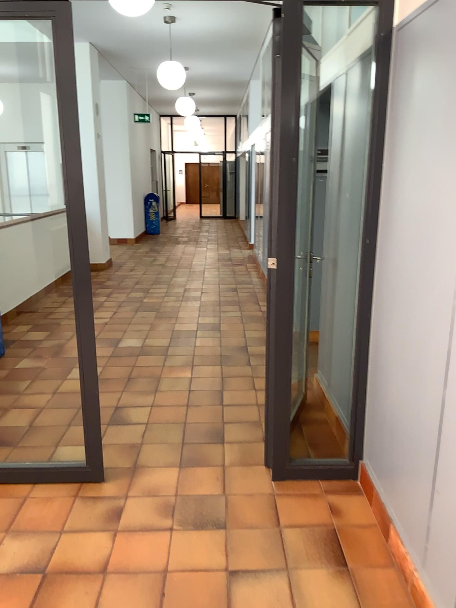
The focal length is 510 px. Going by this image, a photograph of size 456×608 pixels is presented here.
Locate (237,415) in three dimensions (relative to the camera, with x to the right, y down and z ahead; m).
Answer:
(0.07, 0.79, 3.40)

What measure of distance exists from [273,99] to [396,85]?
1.78 ft

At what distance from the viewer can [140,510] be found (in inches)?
95.4

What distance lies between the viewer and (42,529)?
2.30 m

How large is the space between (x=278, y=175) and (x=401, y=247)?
71 centimetres

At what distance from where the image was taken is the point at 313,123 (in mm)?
4426

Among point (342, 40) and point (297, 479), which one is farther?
point (342, 40)

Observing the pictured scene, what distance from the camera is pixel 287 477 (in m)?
2.67

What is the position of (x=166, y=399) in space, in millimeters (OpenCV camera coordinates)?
(-437, 732, 3639)

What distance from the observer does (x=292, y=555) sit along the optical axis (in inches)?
84.3

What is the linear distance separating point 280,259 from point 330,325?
0.92m

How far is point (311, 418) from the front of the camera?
315 centimetres

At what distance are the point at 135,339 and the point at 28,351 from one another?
3.19 ft

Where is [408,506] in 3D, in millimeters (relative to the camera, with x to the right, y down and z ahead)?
(706, 811, 1967)

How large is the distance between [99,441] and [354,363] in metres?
1.44

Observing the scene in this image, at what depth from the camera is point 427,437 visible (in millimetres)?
1794

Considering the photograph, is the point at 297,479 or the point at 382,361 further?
the point at 297,479

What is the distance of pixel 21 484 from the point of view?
2.62 metres

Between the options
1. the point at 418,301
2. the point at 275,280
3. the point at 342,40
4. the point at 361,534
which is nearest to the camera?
the point at 418,301

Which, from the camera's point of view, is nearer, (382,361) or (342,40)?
(382,361)

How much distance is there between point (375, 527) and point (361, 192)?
1.70 meters

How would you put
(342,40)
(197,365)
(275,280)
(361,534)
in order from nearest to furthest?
(361,534) → (275,280) → (342,40) → (197,365)

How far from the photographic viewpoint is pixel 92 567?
2.07 m
